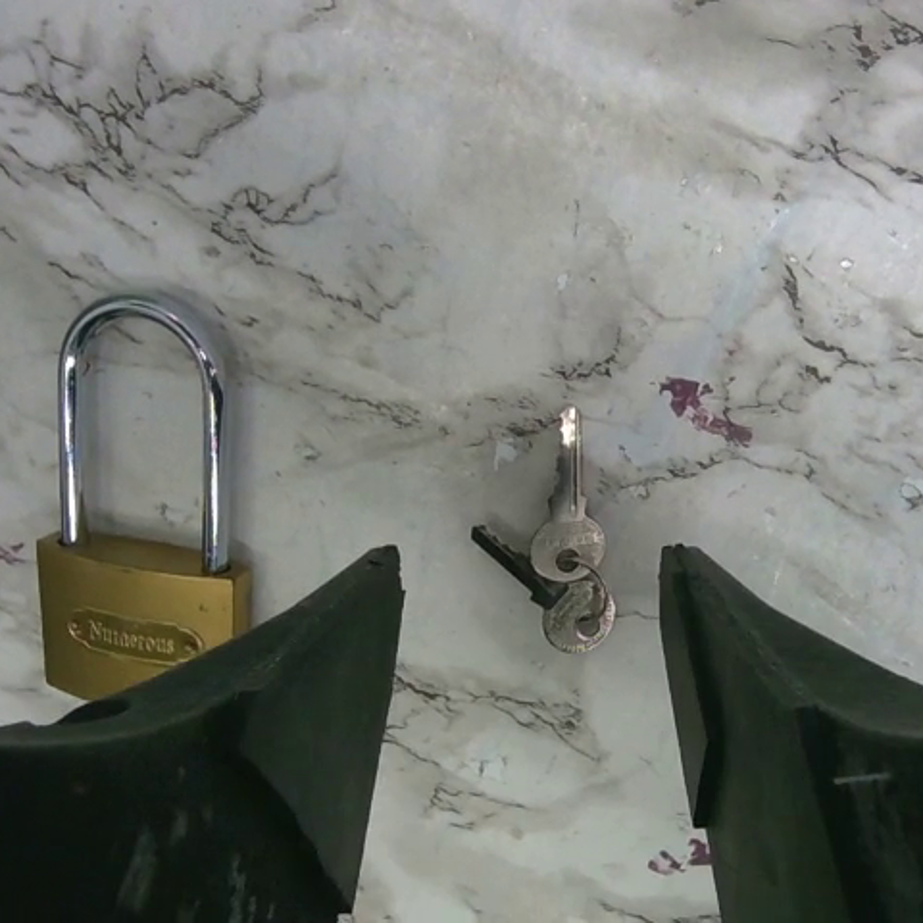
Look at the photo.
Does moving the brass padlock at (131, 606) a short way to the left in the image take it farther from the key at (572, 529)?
yes
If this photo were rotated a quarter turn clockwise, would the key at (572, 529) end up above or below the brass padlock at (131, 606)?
below
